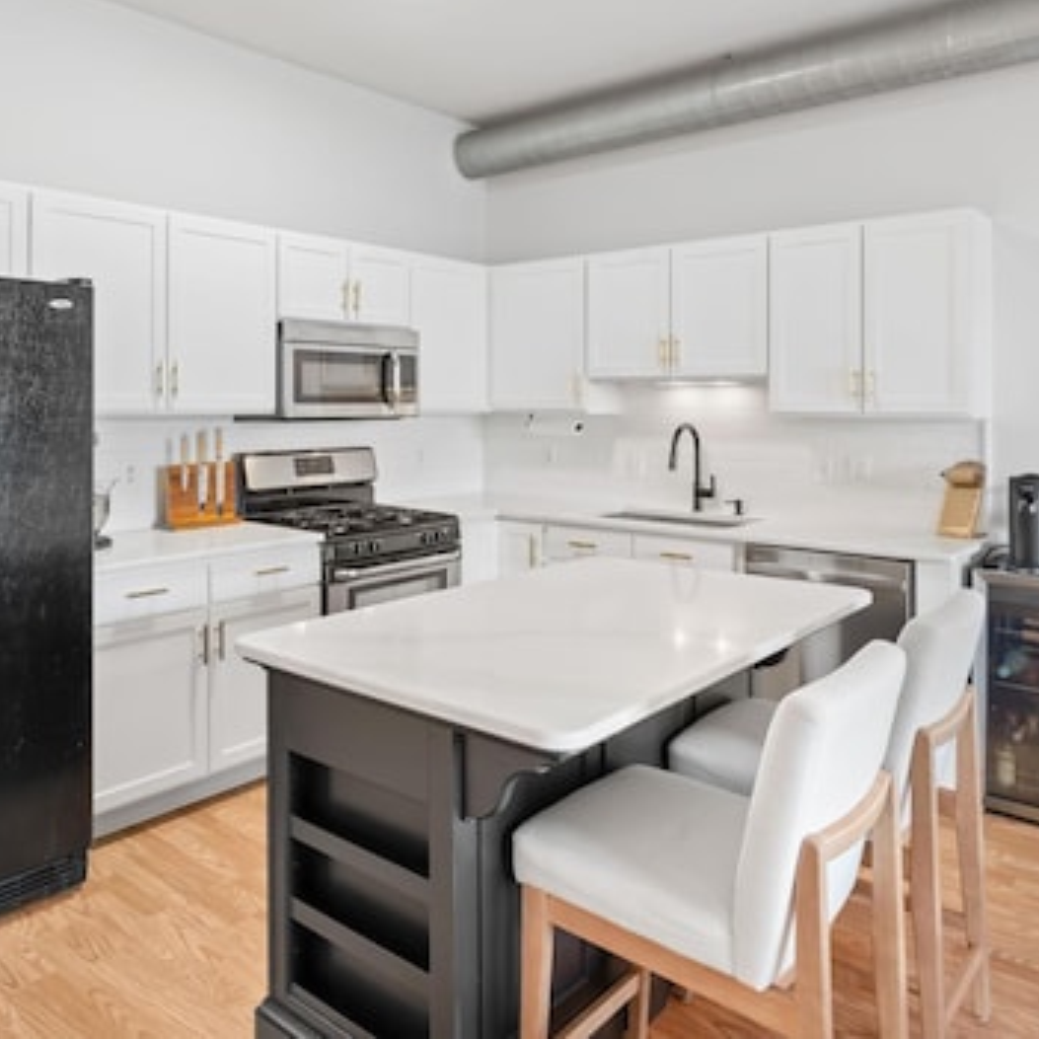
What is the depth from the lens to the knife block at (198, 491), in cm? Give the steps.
Edges: (157, 495), (235, 495)
Real size across the view ≈ 32.9 cm
Apparent size = 235 − 157 = 78 px
Focal length ≈ 940 px
Depth = focal length × real size / apparent size = 940 × 32.9 / 78 = 396.5 cm
